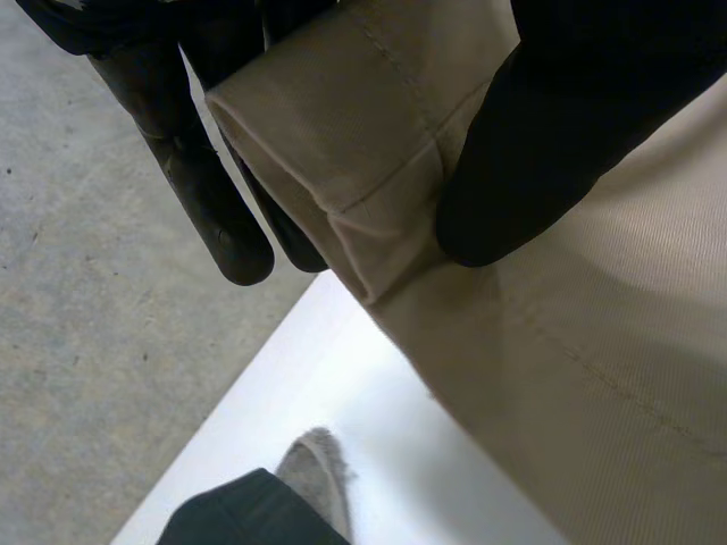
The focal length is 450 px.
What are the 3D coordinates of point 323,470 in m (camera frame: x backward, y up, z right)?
(-0.243, -0.106, -0.023)

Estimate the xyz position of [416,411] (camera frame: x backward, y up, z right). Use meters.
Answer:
(-0.248, -0.075, 0.029)

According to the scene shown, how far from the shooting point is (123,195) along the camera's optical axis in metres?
0.48

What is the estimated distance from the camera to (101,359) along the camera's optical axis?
0.47 metres

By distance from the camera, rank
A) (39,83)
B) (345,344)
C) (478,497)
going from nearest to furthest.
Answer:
(478,497) → (345,344) → (39,83)

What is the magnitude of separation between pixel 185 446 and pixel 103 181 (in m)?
0.31

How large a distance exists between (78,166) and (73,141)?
26 millimetres

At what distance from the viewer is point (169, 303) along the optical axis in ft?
1.66

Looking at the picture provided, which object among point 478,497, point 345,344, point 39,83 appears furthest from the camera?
point 39,83

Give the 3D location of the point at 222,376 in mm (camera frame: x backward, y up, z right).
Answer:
(-532, -120, -170)

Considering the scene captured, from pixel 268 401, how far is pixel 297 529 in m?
0.21

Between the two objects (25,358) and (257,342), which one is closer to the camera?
(25,358)

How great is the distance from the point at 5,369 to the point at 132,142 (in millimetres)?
264

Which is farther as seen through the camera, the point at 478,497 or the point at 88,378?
the point at 88,378

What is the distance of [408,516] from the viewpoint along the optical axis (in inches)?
8.04

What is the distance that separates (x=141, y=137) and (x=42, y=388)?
28.3 cm

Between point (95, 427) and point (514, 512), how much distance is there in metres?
0.46

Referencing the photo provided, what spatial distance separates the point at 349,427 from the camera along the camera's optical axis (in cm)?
28.5

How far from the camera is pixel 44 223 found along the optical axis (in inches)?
17.75

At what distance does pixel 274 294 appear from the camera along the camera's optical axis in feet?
1.84

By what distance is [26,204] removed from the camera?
44.4 cm

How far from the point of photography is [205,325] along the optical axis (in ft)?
1.72

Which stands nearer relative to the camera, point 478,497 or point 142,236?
point 478,497
